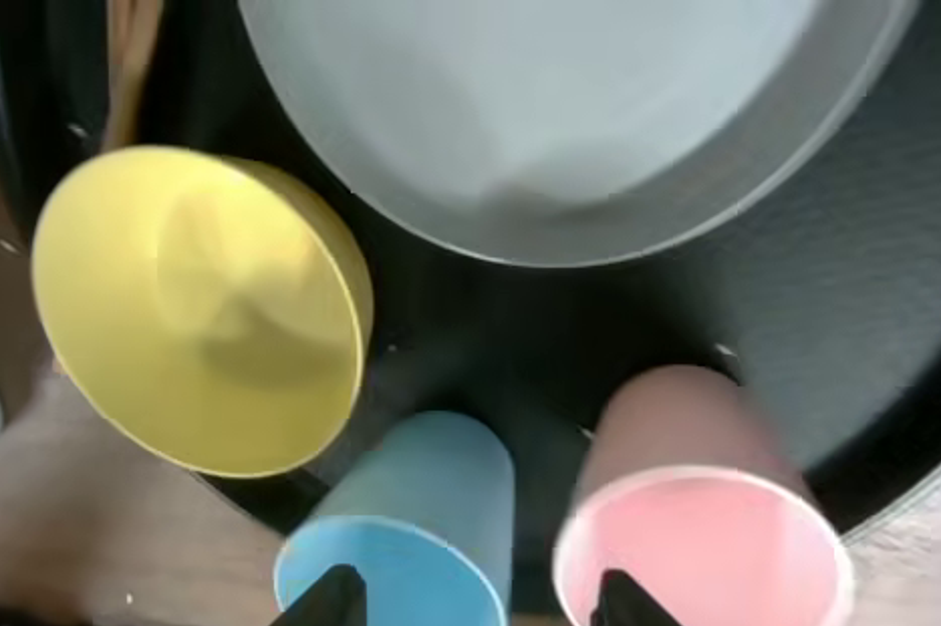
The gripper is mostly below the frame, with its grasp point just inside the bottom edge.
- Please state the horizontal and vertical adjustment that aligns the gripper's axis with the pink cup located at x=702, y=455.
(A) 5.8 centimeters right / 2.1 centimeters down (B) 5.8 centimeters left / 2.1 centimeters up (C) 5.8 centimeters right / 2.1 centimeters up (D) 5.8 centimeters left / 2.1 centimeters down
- A
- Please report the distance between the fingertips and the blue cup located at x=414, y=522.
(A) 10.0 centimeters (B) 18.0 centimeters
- A
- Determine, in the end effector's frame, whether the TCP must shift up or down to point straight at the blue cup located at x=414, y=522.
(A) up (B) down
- B
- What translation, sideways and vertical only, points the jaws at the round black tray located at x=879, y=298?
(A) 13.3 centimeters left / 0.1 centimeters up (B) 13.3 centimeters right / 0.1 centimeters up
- B
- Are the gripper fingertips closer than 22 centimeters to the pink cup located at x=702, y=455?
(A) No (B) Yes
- B
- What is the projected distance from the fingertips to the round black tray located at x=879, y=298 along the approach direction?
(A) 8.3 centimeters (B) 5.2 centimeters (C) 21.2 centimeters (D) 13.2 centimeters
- D
